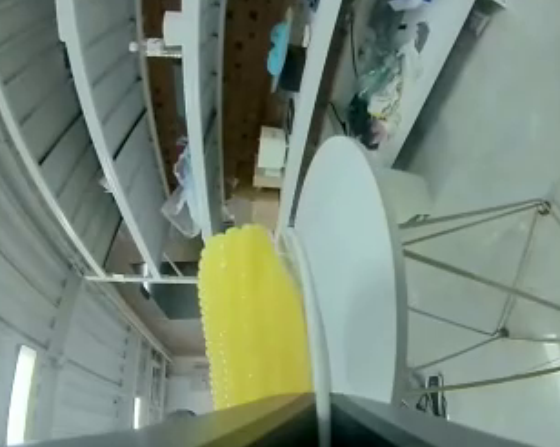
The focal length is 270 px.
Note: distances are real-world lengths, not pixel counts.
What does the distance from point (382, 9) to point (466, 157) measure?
781 millimetres

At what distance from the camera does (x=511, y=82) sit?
0.635 meters

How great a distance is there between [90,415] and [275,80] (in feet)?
13.597

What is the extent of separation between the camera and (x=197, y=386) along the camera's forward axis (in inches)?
184.31

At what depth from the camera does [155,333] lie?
4.331 meters

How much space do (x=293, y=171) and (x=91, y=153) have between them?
1.364 m

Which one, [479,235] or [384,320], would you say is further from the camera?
[479,235]

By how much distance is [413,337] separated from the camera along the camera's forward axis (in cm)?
106.0

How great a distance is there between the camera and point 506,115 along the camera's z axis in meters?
0.665

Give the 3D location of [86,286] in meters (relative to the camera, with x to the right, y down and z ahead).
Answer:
(-2.234, 0.646, 2.837)

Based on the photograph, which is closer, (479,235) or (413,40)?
(479,235)

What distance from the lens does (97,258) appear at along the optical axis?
1.748 metres

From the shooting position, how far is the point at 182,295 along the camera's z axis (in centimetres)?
245.7

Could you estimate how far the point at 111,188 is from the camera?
1230mm

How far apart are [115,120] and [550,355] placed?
1.802 meters

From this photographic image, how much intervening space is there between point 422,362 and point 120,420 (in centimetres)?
450.6

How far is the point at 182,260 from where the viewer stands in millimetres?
2040

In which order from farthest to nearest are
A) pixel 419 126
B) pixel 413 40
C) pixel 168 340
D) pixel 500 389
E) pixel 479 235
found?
pixel 168 340
pixel 419 126
pixel 413 40
pixel 479 235
pixel 500 389

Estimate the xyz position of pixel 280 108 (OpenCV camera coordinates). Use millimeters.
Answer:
(-6, -690, 1615)

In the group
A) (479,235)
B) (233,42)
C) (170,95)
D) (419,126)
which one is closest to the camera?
(479,235)

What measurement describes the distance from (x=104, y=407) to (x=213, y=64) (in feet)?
14.075

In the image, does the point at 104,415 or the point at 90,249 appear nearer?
the point at 90,249

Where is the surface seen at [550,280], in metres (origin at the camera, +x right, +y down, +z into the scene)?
(0.672, 0.124, 0.480)
